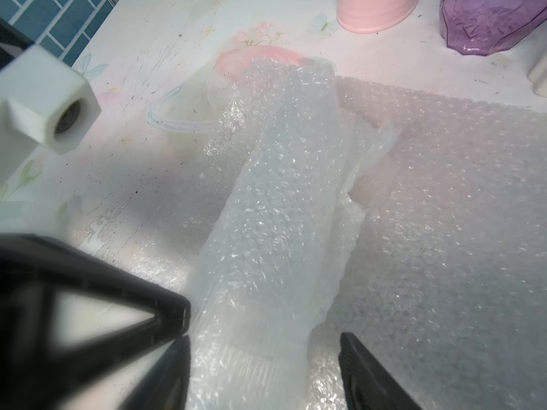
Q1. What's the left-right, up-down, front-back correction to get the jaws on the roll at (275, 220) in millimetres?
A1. right: 10, up: 20 and forward: 62

